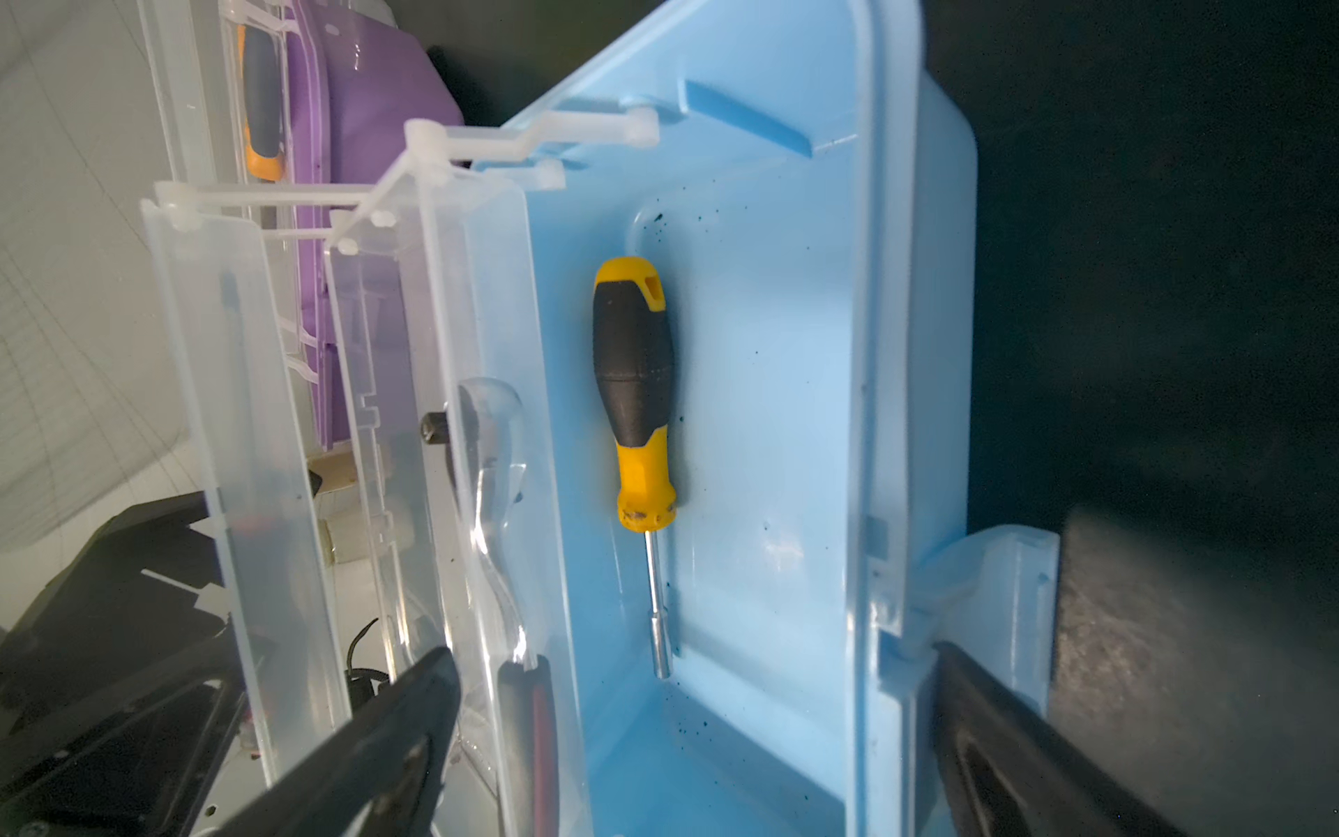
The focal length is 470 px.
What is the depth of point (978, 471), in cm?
13.0
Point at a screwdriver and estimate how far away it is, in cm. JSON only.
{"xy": [634, 350], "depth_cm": 18.0}
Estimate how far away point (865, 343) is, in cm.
7.9
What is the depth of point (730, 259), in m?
0.17
